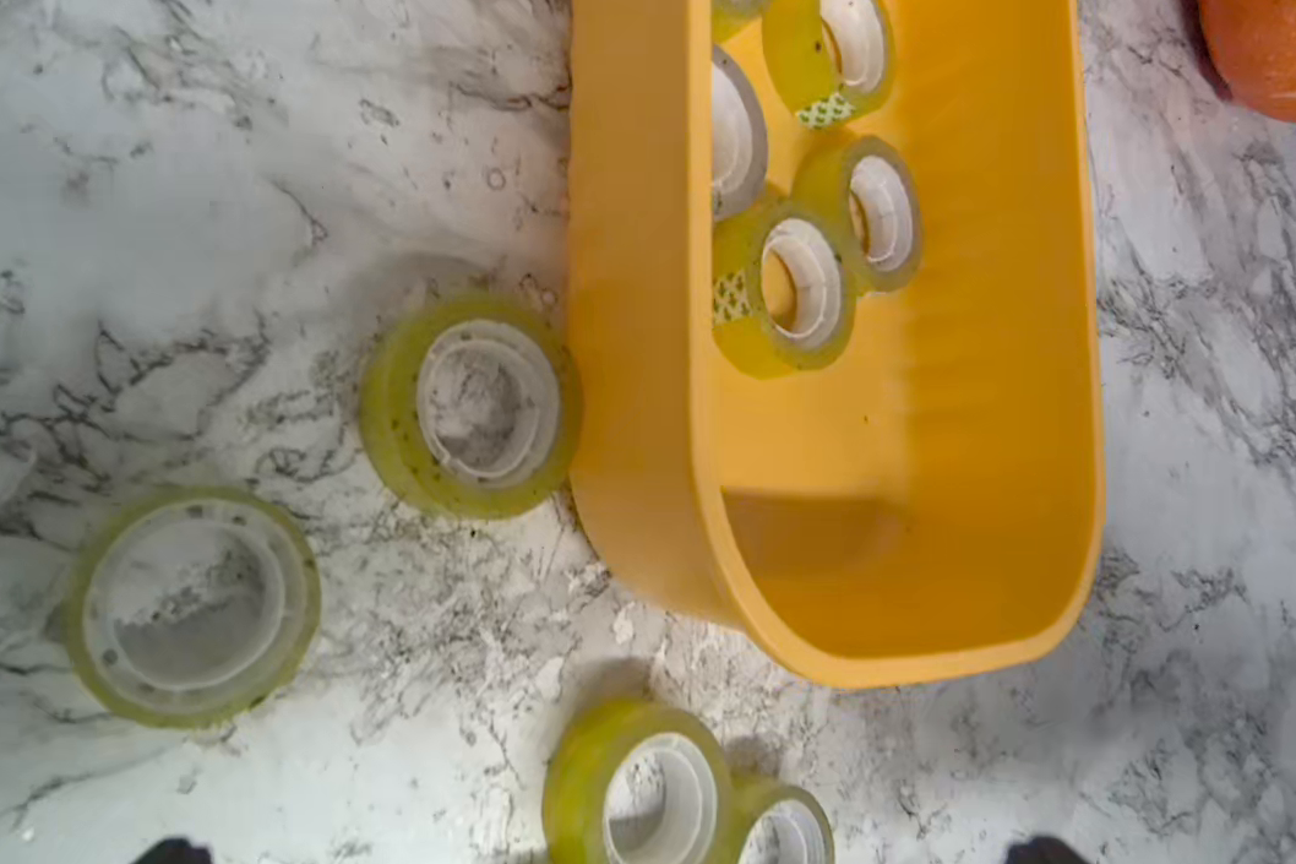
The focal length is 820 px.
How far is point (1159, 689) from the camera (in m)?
0.392
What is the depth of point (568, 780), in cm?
19.0
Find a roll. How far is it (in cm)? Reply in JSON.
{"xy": [473, 394], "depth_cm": 18.3}
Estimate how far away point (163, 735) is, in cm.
15.0
